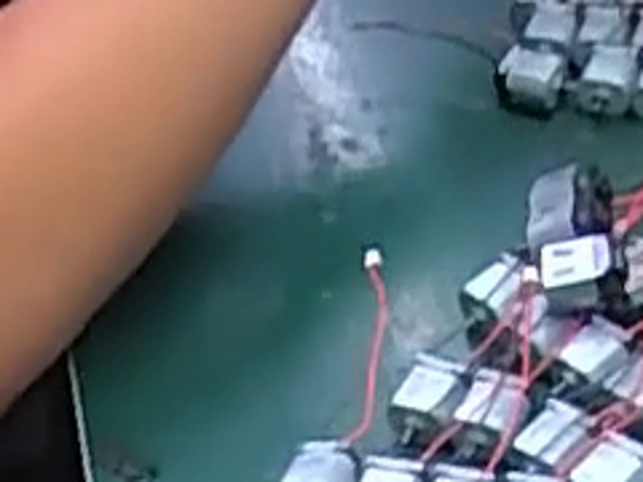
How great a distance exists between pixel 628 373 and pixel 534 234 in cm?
5.4

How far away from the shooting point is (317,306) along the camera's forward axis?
0.523 metres

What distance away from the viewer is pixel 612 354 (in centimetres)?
46.1

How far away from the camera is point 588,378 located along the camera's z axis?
45.6 cm

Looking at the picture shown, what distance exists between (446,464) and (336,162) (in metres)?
0.168

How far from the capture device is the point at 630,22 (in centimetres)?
58.0

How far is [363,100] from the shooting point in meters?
0.613

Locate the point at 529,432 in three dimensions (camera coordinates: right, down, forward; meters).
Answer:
(0.056, 0.052, 0.442)

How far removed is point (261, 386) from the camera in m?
0.503

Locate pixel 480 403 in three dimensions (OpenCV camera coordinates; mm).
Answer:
(43, 44, 450)

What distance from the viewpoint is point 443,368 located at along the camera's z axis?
470 mm

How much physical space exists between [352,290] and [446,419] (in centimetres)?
8.3

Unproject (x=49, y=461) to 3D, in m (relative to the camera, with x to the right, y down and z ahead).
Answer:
(-0.099, 0.081, 0.621)

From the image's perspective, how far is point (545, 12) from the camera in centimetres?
58.4

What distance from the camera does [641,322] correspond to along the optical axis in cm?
46.6

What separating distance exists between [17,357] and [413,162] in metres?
0.164

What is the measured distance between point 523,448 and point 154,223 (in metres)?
0.143
